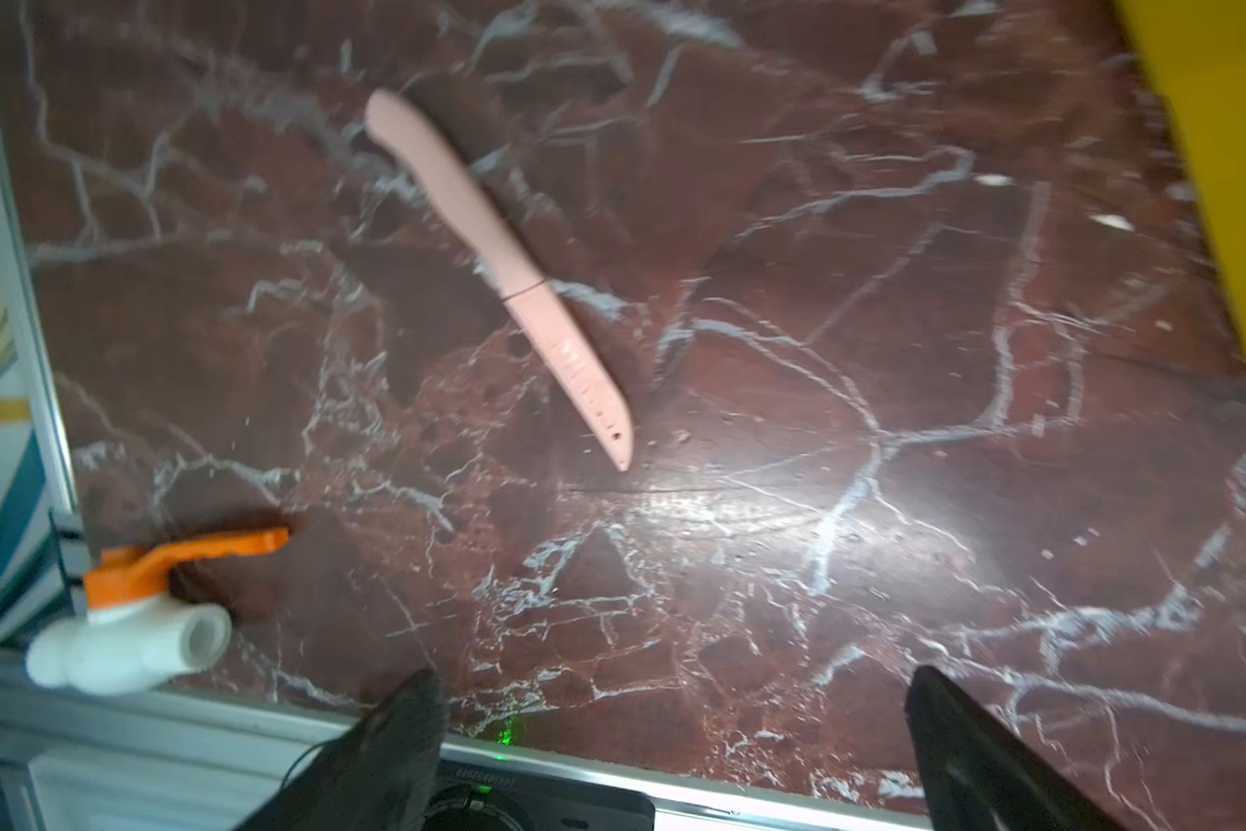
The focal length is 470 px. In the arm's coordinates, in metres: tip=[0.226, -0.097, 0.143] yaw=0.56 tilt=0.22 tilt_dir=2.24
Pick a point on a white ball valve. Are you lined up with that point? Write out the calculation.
White ball valve: at (131, 620)
Going straight down, the gripper lands at: (680, 462)
Error right in the image: about -0.268 m
Error up in the image: about -0.073 m
Image right, in the arm's axes = (cos(yaw), sin(yaw)) = (cos(0.56), sin(0.56)) = (0.847, 0.531)
Image up, in the arm's axes = (-sin(yaw), cos(yaw)) = (-0.531, 0.847)
Move = error right * image right + error up * image up = -0.268 * (0.847, 0.531) + (-0.073) * (-0.531, 0.847) = (-0.188, -0.204) m
New position = tip + move = (0.226, -0.097) + (-0.188, -0.204) = (0.038, -0.301) m
Length of the move = sqrt((-0.188)^2 + (-0.204)^2) = 0.277 m
Lined up (within 0.02 m)? 0.277 >= 0.02, so no
